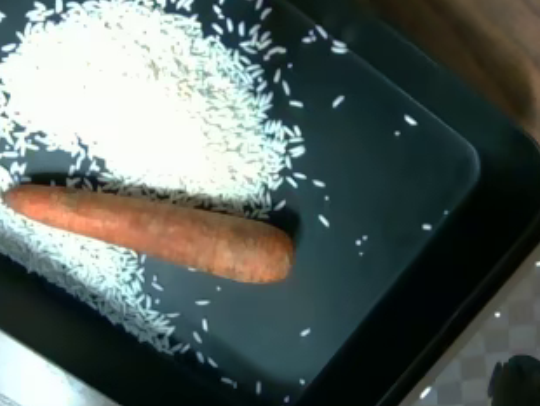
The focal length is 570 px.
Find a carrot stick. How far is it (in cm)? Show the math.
Pixel: (152, 229)
Opposite edges: (4, 196), (293, 261)
Apparent size = √((293 − 4)² + (261 − 196)²) = 296 px
Actual size ≈ 13.0 cm
Distance from the camera = focal length × actual size ÷ apparent size = 570 × 13.0 ÷ 296 = 25.0 cm
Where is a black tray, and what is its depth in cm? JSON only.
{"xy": [438, 276], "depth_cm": 25.1}
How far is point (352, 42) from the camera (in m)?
0.242
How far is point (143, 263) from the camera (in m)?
0.264
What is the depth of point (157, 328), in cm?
27.0
